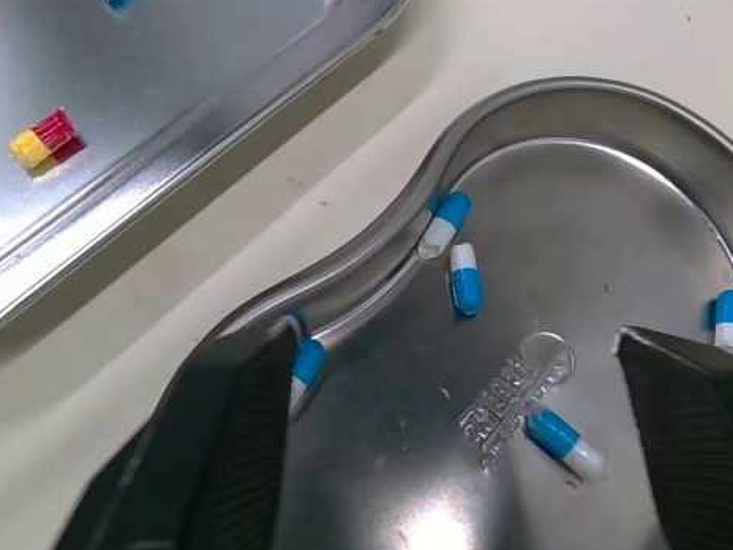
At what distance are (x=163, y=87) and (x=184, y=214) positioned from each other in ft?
0.154

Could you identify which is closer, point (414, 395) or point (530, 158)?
point (414, 395)

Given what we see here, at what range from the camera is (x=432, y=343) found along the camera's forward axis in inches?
6.24

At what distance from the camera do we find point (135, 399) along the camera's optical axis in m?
0.154

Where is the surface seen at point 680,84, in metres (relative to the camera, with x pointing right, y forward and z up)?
(0.108, 0.206, 0.066)

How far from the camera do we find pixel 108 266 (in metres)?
0.167

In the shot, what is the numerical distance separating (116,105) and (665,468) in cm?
17.7

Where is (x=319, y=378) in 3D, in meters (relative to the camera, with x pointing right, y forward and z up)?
(-0.011, 0.152, -0.026)

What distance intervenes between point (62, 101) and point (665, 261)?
184 mm

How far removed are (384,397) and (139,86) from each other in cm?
12.1

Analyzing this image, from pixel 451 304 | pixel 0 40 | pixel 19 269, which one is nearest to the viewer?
pixel 19 269

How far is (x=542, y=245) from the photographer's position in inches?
6.74

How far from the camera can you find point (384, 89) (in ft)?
0.643

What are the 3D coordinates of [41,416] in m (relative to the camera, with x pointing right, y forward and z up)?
(-0.077, 0.151, -0.034)

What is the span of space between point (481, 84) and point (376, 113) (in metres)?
0.036

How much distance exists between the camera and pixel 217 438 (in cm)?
6.6

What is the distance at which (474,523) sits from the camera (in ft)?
0.469

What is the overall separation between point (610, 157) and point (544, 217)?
0.029 m

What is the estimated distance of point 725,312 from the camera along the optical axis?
0.158 m

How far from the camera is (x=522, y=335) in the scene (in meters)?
0.162

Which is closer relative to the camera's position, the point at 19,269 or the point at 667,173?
the point at 19,269

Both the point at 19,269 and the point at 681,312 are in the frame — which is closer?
the point at 19,269

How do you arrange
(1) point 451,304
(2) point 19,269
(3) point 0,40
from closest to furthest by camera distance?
(2) point 19,269 → (1) point 451,304 → (3) point 0,40
